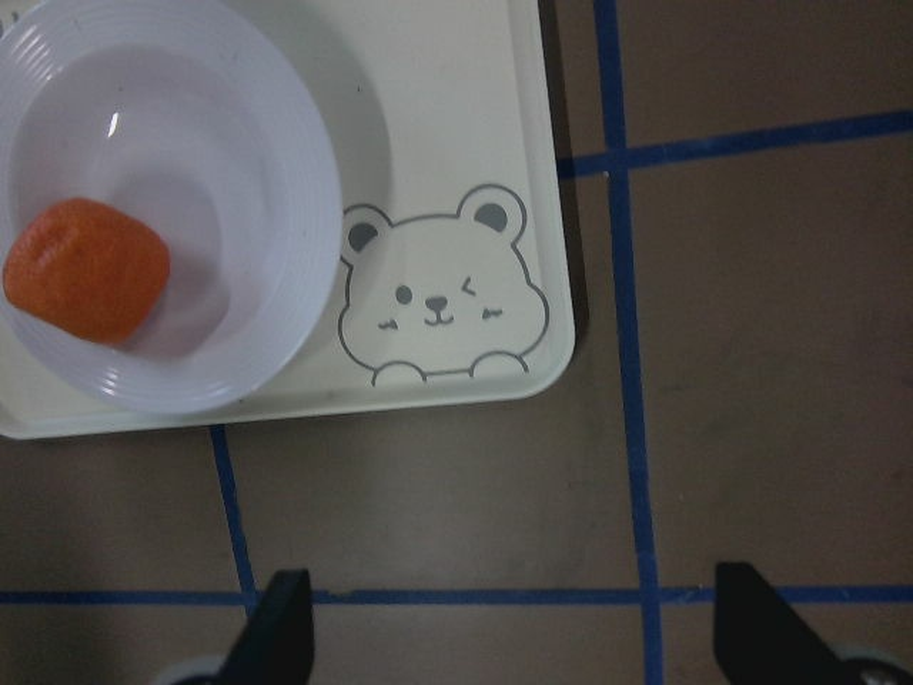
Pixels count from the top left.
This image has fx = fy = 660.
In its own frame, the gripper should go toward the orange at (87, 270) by 189 mm to the left and 78 mm up.
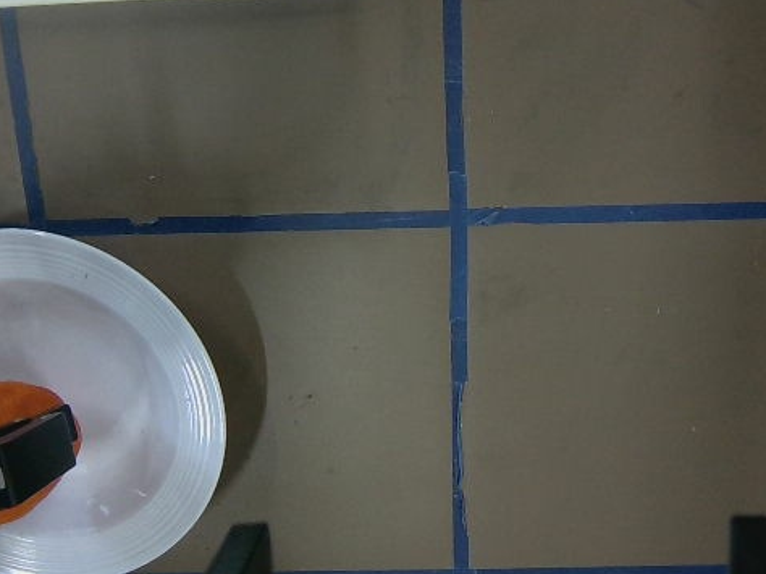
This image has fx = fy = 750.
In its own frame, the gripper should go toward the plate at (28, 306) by 251 mm to the left and 9 mm up.
